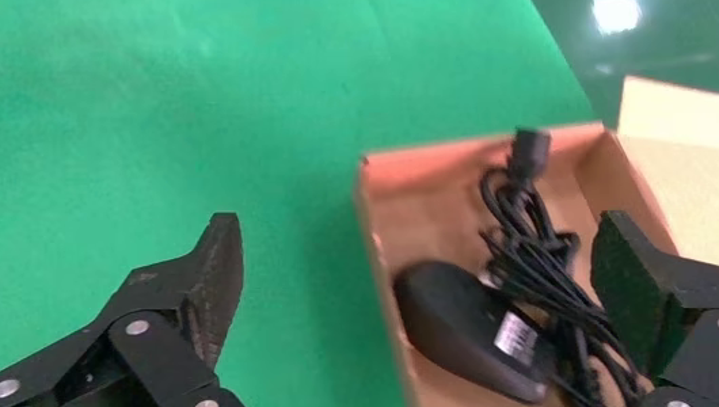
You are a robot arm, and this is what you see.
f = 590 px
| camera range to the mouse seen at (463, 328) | 32 cm |
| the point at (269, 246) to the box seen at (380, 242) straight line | 7 cm |
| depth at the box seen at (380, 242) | 37 cm |
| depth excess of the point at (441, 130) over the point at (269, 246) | 6 cm |
